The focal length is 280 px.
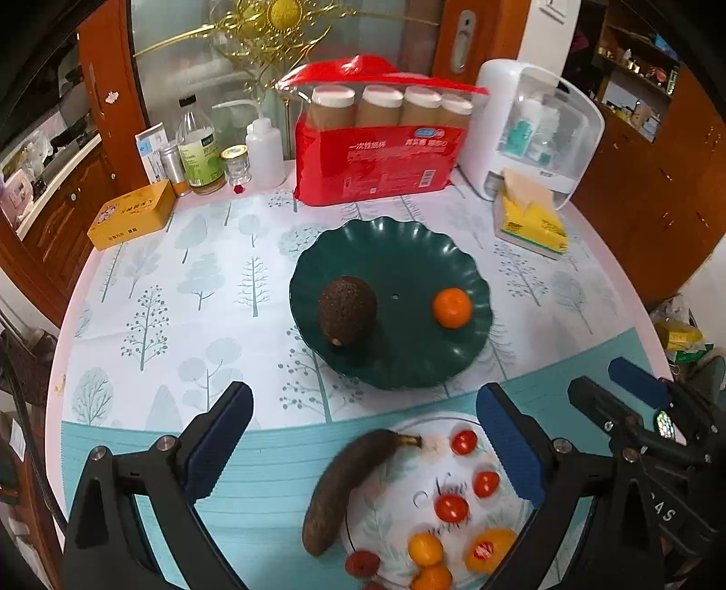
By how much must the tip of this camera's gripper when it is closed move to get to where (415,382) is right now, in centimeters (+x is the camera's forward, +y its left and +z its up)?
(13.1, -5.3, -3.8)

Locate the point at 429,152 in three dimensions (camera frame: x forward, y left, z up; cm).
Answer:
(38.1, -10.7, 24.4)

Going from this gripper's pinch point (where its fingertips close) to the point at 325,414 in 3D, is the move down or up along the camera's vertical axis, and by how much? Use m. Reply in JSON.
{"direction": "down", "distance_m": 0.070}

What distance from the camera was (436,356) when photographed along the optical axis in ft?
0.963

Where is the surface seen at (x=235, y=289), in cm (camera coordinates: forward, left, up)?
(33.1, 16.0, 2.3)

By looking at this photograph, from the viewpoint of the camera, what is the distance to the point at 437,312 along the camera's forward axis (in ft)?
1.000

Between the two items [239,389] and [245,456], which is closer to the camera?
[239,389]

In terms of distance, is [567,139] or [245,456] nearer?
[245,456]

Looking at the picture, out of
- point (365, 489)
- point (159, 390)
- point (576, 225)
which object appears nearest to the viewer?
point (365, 489)

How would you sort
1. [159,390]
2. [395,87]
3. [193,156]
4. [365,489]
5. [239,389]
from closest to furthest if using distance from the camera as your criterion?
[239,389] → [365,489] → [159,390] → [395,87] → [193,156]

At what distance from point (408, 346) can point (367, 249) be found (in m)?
0.144

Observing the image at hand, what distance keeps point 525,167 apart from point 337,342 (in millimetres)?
438

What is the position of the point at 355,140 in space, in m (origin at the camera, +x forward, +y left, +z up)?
(0.323, 0.008, 0.222)

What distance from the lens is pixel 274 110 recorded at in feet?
1.456

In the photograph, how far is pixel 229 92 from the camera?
0.381 m

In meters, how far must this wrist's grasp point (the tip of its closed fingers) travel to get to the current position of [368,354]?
0.162

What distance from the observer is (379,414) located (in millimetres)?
264

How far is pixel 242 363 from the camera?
279 mm

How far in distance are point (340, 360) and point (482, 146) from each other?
0.439 m

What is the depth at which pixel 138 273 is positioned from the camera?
1.090 ft

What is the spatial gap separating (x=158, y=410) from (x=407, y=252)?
0.373m

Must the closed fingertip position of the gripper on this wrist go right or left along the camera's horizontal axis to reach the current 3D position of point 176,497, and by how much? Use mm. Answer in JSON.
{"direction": "left", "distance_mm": 45}

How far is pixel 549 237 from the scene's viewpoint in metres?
0.382

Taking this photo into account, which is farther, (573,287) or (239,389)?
(573,287)

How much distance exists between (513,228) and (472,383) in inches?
10.69

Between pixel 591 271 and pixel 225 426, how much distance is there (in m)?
0.615

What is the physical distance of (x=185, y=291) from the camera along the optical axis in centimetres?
32.2
